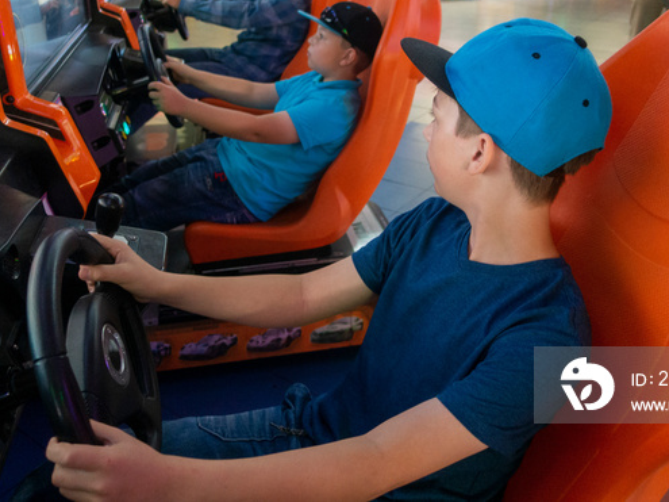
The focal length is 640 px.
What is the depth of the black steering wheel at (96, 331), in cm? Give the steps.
Edges: (45, 238), (96, 443)
Real size ≈ 26.4 cm
Apparent size = √((96 - 45)² + (443 - 238)²) = 211 px
Depth = focal length · real size / apparent size = 640 · 26.4 / 211 = 80.1 cm
